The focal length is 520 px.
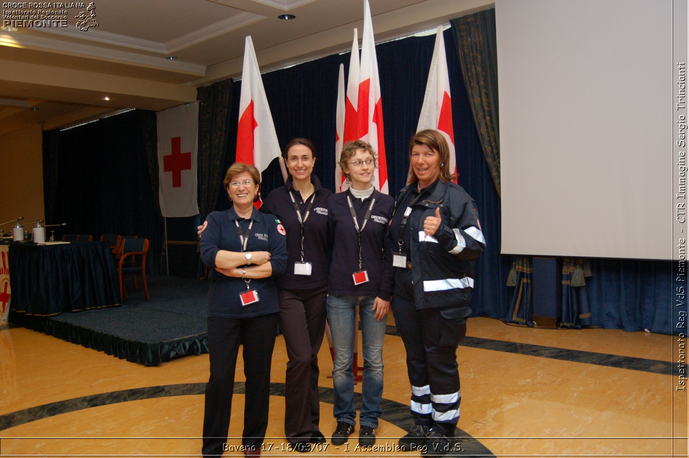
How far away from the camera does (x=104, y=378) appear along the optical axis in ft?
12.4

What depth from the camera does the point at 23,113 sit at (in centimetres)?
1077

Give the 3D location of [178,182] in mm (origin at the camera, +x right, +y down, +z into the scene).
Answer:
(-2822, -792, 8852)

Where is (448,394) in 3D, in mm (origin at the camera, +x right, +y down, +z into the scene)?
(472, 749, 2369)

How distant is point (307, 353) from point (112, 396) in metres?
1.67

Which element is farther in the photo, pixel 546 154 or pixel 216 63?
pixel 216 63

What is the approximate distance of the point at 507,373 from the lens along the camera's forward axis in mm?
3566

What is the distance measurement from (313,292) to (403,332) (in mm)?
475

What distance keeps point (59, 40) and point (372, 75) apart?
4761 millimetres

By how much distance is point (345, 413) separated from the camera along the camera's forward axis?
8.51 feet

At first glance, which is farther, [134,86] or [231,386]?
[134,86]

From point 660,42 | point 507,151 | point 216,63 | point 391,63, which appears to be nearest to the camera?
point 660,42

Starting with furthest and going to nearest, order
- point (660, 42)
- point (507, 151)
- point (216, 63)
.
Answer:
1. point (216, 63)
2. point (507, 151)
3. point (660, 42)

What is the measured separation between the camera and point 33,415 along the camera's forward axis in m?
3.08

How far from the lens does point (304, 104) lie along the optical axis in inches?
271

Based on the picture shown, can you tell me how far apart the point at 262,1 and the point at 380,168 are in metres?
2.68

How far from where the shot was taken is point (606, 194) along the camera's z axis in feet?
14.2

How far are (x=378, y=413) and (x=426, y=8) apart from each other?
13.9ft

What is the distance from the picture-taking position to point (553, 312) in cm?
474

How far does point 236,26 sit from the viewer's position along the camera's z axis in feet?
19.6

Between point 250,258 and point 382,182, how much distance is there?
1472 mm

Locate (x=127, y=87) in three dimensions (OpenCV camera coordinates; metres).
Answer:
(-3.25, -2.13, 7.82)
